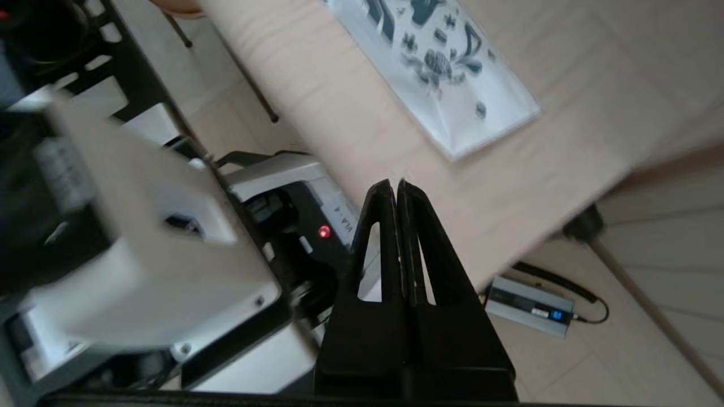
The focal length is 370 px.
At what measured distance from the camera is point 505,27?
314 millimetres

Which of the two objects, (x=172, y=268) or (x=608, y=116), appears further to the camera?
(x=608, y=116)

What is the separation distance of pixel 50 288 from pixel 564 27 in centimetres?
40.6

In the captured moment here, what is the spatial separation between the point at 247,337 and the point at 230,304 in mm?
44

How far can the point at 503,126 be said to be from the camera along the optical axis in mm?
300

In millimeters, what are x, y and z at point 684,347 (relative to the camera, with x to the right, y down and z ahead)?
(887, 396, 984)

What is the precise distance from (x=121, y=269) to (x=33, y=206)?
0.05 meters

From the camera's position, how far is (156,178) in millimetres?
297

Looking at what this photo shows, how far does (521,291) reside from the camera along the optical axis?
3.391 ft

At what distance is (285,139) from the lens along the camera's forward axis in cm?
118.5

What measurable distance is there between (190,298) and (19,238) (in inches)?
4.44

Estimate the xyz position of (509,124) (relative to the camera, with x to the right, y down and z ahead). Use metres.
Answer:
(0.122, -0.066, 0.300)

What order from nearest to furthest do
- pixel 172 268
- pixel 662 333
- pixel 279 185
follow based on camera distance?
pixel 172 268 → pixel 279 185 → pixel 662 333

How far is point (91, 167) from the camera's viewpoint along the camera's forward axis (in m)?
0.21

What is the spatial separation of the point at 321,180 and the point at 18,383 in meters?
0.59

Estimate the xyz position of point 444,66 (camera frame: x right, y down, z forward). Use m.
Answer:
(0.071, -0.118, 0.312)

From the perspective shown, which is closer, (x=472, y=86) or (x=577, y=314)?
(x=472, y=86)

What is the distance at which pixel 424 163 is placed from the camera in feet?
0.99

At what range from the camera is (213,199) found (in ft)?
1.31

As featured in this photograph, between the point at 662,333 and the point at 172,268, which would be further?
the point at 662,333

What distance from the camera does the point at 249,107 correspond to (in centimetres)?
121.2

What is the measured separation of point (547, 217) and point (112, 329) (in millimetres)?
310

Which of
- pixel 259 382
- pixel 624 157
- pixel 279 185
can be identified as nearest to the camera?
pixel 624 157
